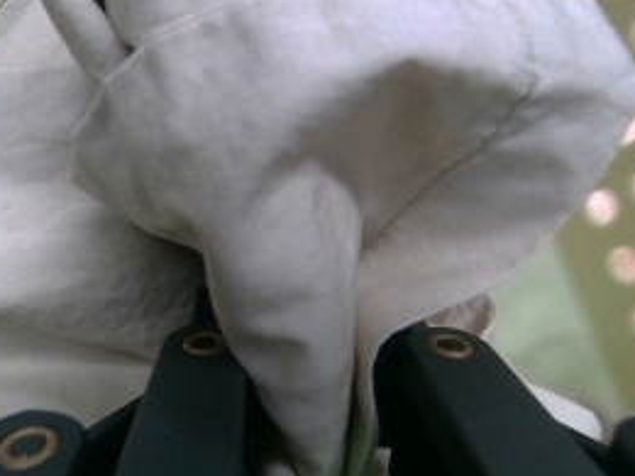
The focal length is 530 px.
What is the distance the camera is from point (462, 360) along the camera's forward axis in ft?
0.247

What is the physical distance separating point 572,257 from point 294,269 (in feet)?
0.412

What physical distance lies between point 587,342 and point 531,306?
0.019 m

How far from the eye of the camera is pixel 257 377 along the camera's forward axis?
0.070 meters

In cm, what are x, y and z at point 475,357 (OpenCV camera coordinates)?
(2.1, 1.6, 7.6)

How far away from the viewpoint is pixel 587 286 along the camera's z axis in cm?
16.3

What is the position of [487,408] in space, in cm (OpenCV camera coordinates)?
(2.0, 2.0, 6.6)

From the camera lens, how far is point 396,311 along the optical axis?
3.14 inches

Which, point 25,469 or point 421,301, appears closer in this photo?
point 25,469

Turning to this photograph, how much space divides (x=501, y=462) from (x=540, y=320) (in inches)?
4.48

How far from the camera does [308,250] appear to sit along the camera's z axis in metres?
0.067

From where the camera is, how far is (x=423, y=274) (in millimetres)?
81

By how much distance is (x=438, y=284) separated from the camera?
0.264 feet

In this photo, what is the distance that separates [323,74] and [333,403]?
4.2cm

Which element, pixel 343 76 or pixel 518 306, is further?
pixel 518 306

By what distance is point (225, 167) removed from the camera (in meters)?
0.062

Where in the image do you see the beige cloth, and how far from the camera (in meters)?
[308,267], 0.067 meters

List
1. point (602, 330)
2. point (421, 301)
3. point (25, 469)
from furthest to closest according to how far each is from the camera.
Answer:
point (602, 330), point (421, 301), point (25, 469)
